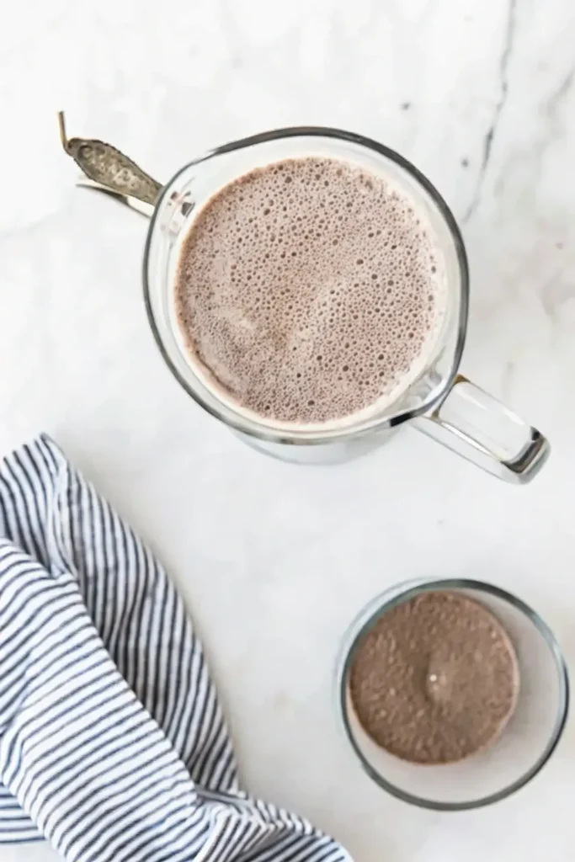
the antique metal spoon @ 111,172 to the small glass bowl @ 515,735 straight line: 291 millimeters.
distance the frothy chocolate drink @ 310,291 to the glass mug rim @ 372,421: 55 millimeters.
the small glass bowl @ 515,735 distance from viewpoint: 733 millimeters.
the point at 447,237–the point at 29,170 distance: 186 millimeters.
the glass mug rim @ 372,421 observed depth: 651 millimeters.
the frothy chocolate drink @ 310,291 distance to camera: 657 millimeters.
